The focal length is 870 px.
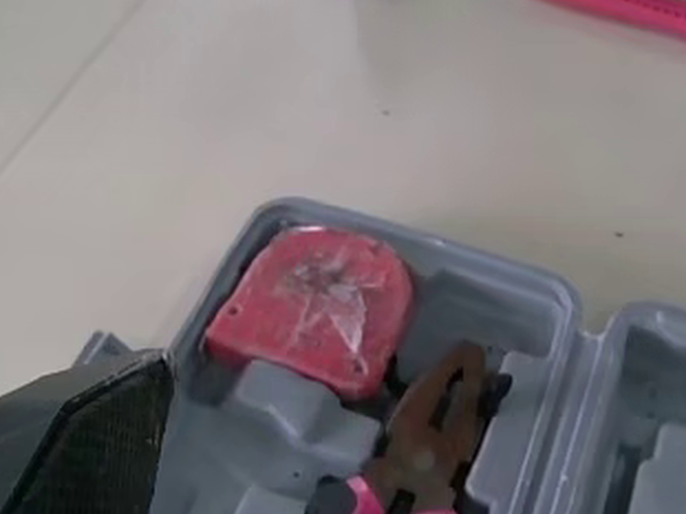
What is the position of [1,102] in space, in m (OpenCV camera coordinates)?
(-0.145, -0.065, 0.383)

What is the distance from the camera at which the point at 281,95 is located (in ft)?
1.238

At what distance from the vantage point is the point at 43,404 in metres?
0.076

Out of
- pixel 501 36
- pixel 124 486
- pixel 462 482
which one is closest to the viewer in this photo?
pixel 124 486

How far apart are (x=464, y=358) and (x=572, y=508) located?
2.31 inches

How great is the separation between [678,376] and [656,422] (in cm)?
2.0

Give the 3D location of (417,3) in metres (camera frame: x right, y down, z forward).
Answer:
(0.035, -0.118, 0.410)

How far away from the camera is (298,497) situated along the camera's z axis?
0.846ft

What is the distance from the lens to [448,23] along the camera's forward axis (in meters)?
0.401

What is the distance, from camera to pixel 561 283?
28.5 centimetres

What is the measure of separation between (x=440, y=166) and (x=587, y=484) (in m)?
0.148

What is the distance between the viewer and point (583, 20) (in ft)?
1.308

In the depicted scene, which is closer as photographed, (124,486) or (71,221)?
(124,486)

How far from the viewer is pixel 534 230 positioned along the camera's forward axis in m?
0.327

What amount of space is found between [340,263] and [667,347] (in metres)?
0.111

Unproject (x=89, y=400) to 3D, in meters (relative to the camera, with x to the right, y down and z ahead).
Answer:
(-0.023, 0.013, 0.079)

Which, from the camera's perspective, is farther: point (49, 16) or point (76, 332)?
point (49, 16)

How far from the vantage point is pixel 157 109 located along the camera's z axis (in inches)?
14.80

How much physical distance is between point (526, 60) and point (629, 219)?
95mm

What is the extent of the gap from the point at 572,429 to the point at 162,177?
0.189 metres

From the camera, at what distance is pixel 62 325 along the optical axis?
0.309 metres

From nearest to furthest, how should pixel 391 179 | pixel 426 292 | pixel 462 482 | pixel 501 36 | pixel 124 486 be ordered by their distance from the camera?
pixel 124 486 < pixel 462 482 < pixel 426 292 < pixel 391 179 < pixel 501 36

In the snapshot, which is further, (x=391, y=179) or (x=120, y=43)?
(x=120, y=43)
